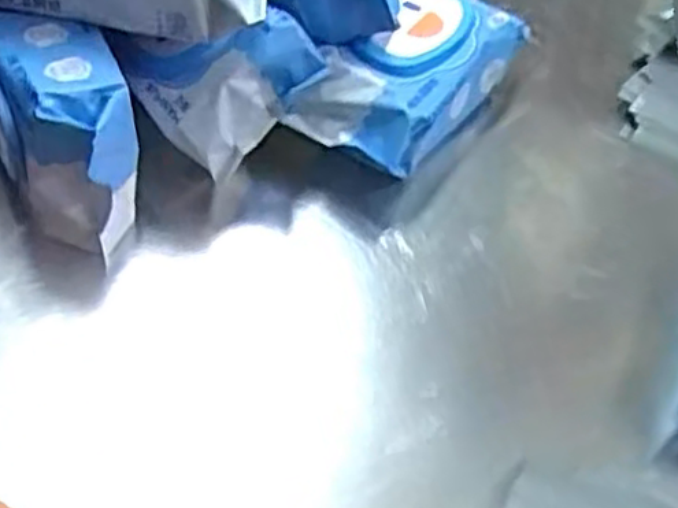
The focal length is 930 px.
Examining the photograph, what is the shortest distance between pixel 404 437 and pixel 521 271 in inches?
6.18

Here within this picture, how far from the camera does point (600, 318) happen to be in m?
0.610

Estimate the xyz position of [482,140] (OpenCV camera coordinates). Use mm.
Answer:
(102, -83, 699)

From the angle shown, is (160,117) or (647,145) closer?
(160,117)

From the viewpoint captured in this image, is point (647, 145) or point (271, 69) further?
point (647, 145)

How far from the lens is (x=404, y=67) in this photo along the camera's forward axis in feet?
2.060

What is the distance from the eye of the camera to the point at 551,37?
2.585 feet

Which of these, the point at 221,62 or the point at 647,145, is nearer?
the point at 221,62

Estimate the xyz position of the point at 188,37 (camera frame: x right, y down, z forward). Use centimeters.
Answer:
(-9.3, -13.4, 56.3)

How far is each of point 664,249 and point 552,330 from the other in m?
0.106

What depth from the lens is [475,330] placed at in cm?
58.6

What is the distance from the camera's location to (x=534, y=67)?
0.760 meters

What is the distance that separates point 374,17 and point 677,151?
0.254 meters

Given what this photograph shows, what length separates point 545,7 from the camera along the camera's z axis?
2.658 feet

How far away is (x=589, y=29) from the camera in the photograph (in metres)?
0.787

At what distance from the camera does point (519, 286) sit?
24.34 inches

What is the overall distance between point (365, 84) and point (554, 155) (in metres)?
0.163

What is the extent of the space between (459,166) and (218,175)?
0.583 feet

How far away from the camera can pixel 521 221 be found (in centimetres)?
65.5

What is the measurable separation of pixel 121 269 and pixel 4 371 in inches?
3.94

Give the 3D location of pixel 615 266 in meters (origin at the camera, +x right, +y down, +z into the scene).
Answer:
(0.176, 0.007, 0.641)
